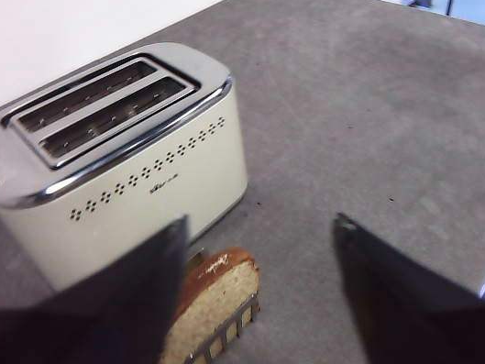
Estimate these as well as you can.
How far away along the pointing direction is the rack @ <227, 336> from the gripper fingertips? 18.9 cm
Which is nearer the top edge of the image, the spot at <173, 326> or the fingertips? the fingertips
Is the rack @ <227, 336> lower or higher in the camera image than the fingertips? lower
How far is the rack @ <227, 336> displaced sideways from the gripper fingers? left 3.2 cm
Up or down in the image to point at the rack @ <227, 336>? down
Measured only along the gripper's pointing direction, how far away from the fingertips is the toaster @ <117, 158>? 21.1 cm
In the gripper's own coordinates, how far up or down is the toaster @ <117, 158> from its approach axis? down 6.2 cm
